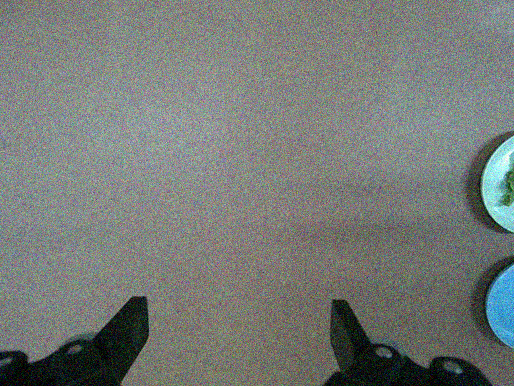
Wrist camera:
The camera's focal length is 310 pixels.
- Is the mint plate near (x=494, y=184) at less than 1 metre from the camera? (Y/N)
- Y
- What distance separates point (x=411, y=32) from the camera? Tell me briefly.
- The depth is 0.561 metres.
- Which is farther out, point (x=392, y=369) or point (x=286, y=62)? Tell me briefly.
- Point (x=286, y=62) sits farther back.
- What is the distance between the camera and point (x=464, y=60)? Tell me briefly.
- It's 0.566 metres away.
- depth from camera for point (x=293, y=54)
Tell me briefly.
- That's 0.566 metres.
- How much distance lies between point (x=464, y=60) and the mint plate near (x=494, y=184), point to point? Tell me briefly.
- Roughly 0.240 metres.
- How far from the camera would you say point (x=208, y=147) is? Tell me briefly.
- 0.587 metres from the camera.
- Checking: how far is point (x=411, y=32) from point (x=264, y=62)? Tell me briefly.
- Approximately 0.272 metres.
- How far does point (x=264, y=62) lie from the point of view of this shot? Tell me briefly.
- Roughly 0.568 metres.
